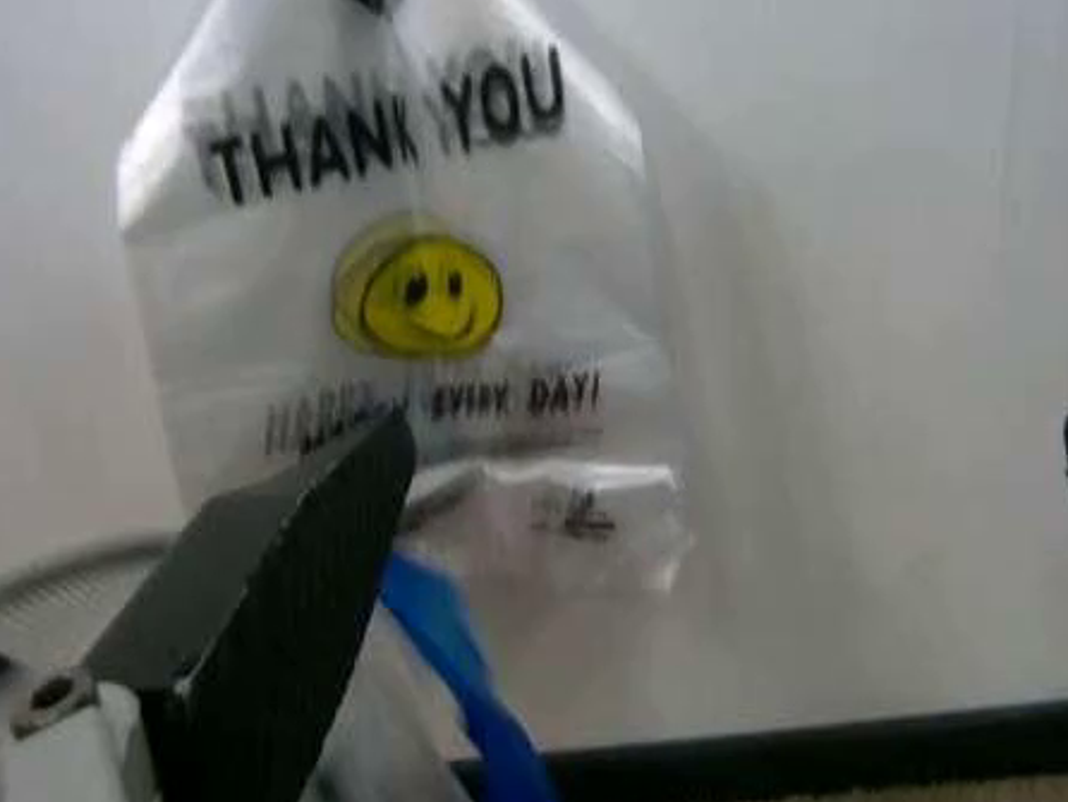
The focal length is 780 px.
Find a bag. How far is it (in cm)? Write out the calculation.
Location: (391, 207)
Endpoints: (128, 255), (652, 197)
Span in pixels = sqrt((652 - 128)^2 + (255 - 197)^2) = 527 px
Physical span ≈ 31.2 cm
Depth = focal length * physical span / span in pixels = 780 * 31.2 / 527 = 46.2 cm
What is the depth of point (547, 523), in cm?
53.3
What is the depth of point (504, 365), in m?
0.51
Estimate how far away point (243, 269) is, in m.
0.48
